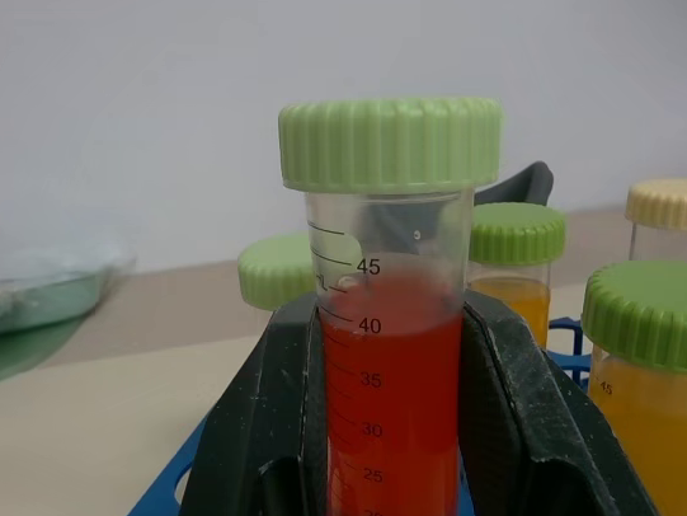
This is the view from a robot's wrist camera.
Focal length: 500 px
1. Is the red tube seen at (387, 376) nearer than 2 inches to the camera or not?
no
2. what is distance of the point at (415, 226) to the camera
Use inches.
2.7 inches
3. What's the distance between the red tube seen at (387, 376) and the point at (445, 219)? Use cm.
2.5 centimeters
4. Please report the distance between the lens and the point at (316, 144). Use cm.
6.6 centimeters
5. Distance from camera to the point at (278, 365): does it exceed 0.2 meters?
no
